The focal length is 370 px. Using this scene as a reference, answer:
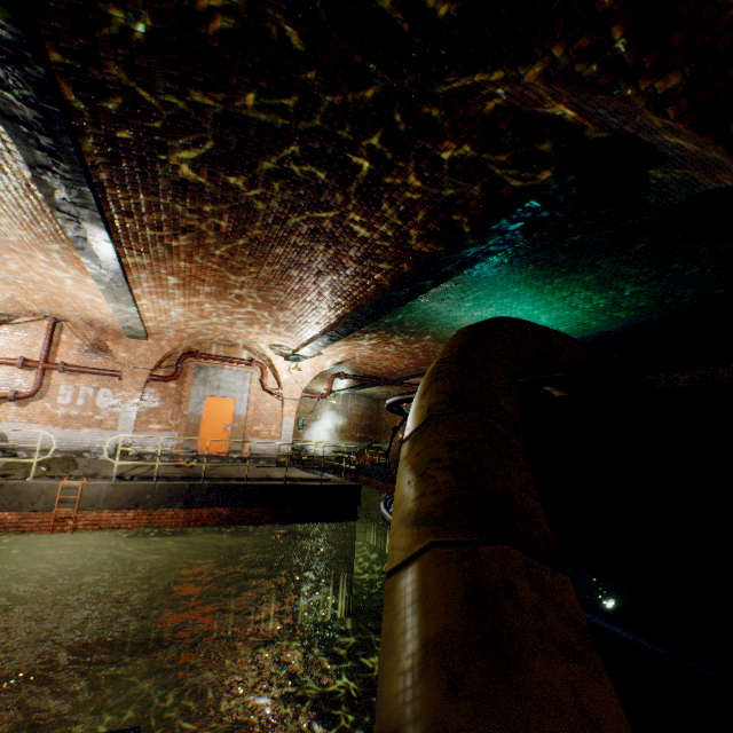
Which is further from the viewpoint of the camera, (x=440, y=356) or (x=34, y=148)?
(x=34, y=148)

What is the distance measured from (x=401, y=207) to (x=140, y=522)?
1072 centimetres

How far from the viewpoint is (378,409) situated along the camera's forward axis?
2755 centimetres

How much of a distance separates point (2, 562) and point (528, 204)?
1333 cm

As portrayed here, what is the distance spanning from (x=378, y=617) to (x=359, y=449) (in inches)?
519

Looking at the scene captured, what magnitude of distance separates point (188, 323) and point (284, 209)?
7174 millimetres

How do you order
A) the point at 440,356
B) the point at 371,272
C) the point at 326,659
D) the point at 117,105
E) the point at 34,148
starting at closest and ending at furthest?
the point at 440,356
the point at 117,105
the point at 34,148
the point at 371,272
the point at 326,659

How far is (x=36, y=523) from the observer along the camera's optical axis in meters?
9.21

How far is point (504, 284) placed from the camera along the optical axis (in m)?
7.21

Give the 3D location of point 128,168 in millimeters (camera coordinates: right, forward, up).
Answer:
(-2776, 4281, 2308)

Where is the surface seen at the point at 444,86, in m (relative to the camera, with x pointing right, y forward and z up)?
(0.69, 3.22, 2.46)

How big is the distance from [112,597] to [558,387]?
12196 mm

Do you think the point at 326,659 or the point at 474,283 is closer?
the point at 474,283

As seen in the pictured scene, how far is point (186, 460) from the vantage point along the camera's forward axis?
1276cm

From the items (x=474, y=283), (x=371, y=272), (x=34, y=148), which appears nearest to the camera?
(x=34, y=148)

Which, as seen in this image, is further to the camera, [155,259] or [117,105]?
[155,259]

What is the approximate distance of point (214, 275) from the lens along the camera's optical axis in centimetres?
762

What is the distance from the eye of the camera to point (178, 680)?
9.37 metres

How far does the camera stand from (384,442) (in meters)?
26.1

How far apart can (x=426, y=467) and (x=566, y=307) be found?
325 inches

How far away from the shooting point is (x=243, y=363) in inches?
554

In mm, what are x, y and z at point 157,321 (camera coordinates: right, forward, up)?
(-5921, 10383, 1282)

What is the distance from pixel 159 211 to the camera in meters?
5.20
